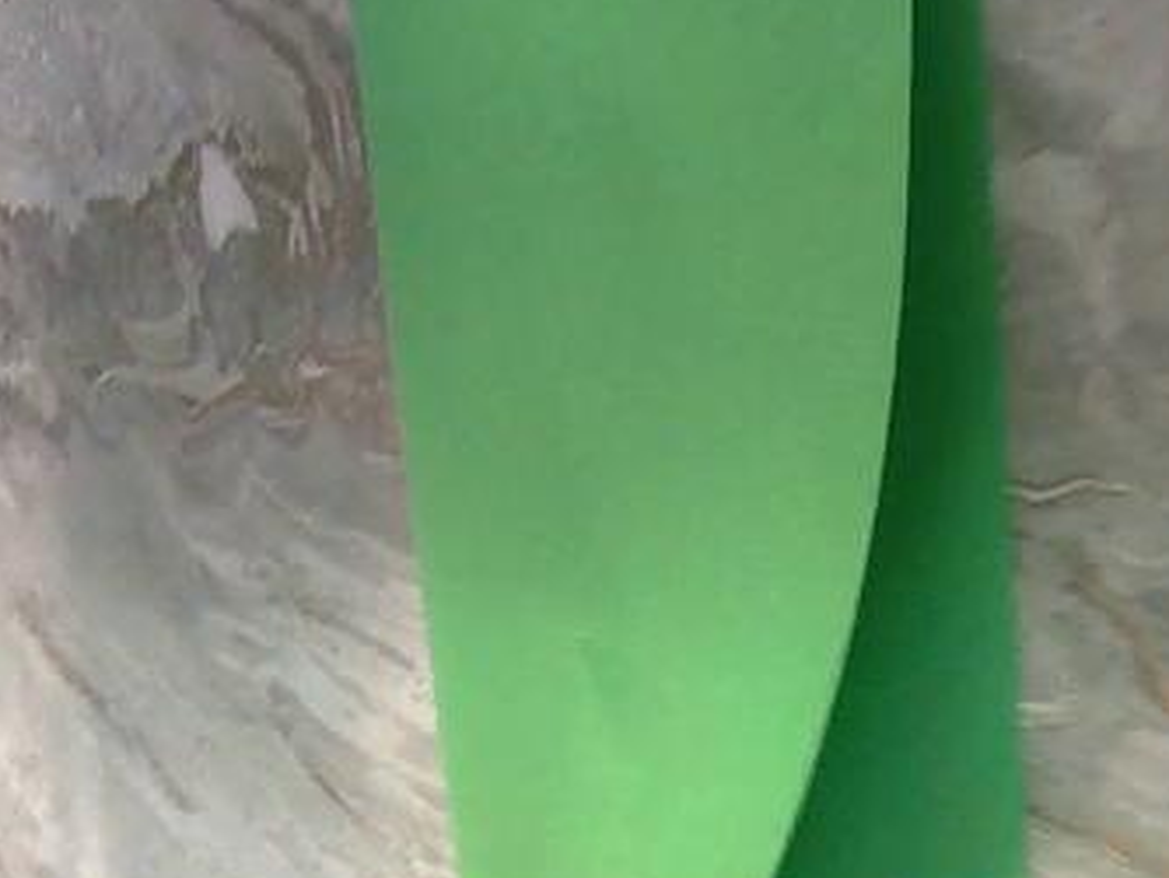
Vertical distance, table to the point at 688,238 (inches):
0.0
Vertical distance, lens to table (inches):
4.1
